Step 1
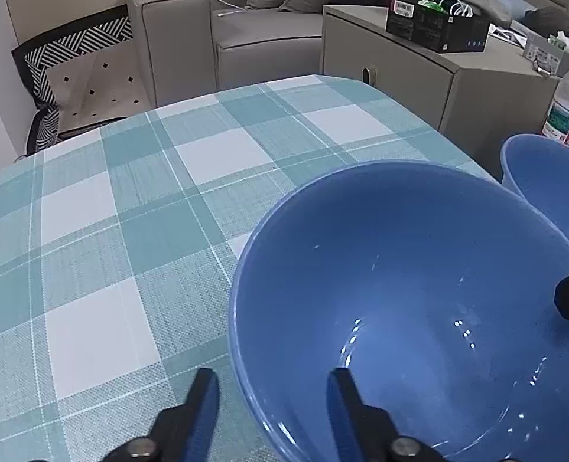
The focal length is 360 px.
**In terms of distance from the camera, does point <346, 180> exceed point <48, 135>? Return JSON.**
{"value": false}

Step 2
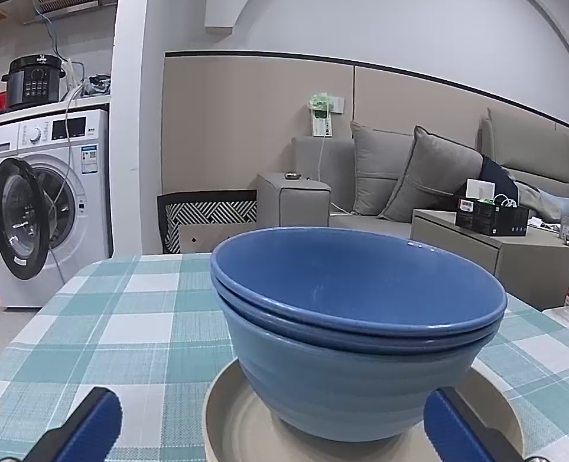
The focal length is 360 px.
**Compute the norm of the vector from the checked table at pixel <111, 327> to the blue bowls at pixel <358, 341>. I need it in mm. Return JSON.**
{"value_mm": 327}

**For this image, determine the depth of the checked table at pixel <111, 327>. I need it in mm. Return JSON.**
{"value_mm": 359}

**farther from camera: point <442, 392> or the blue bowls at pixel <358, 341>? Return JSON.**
{"value": "blue bowls at pixel <358, 341>"}

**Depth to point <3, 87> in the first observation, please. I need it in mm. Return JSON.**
{"value_mm": 942}

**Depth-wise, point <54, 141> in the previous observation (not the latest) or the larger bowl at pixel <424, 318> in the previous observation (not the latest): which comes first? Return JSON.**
{"value": "larger bowl at pixel <424, 318> in the previous observation (not the latest)"}

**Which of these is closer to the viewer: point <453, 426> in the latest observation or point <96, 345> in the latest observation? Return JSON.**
{"value": "point <453, 426> in the latest observation"}

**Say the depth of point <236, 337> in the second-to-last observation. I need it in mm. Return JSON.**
{"value_mm": 119}

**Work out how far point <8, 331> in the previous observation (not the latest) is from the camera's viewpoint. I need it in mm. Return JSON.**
{"value_mm": 208}

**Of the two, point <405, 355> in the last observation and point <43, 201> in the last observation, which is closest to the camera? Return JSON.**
{"value": "point <405, 355> in the last observation"}

